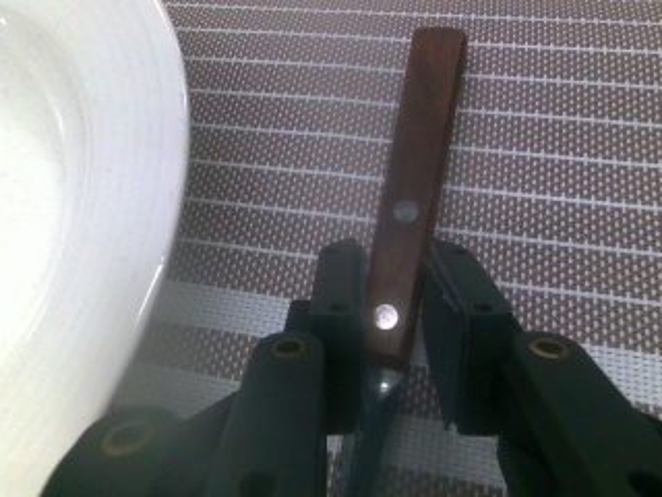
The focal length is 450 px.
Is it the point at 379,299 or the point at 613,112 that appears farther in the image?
the point at 613,112

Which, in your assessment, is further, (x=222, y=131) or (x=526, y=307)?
(x=222, y=131)

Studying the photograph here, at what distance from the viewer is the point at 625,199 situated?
11.1cm

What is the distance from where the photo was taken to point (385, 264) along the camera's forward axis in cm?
9.0

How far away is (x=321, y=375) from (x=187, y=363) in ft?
0.217

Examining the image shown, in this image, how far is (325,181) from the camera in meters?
0.127

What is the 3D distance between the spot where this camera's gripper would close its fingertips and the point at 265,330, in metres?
0.034

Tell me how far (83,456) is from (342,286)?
0.043m

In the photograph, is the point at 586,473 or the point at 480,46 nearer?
the point at 586,473

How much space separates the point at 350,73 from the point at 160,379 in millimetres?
104

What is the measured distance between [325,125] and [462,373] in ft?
0.287

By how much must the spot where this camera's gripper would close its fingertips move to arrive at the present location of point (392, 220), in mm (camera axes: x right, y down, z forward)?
(-1, -12, -18)

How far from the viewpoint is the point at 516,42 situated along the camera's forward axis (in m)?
0.135

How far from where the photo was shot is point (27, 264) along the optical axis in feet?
0.409

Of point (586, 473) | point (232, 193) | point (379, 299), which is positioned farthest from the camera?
point (232, 193)

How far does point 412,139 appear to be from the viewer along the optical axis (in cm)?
10.8

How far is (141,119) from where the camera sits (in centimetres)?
10.3

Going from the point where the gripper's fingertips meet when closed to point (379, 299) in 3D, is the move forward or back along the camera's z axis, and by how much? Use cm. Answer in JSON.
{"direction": "back", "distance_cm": 2.4}

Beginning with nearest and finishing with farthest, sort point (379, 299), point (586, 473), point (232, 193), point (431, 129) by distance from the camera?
1. point (586, 473)
2. point (379, 299)
3. point (431, 129)
4. point (232, 193)

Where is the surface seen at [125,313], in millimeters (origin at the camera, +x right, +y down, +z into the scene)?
(-38, 12, 85)

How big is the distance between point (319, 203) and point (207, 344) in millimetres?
47

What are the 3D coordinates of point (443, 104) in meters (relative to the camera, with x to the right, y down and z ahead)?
(0.030, -0.038, 0.116)

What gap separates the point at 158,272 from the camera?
85 millimetres

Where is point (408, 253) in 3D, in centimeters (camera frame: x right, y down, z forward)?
(1.6, 0.1, 9.0)

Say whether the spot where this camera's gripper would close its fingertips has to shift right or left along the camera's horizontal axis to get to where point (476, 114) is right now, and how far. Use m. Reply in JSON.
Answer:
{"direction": "right", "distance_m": 0.028}

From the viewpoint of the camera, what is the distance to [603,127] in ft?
0.390

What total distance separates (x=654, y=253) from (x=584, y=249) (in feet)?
0.053
